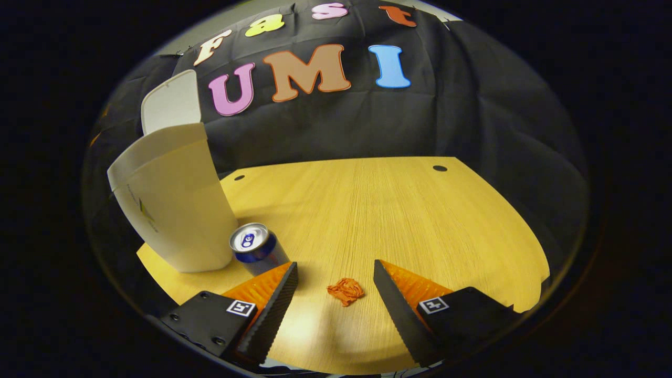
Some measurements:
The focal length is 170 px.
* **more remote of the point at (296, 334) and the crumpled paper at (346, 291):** The crumpled paper at (346, 291)
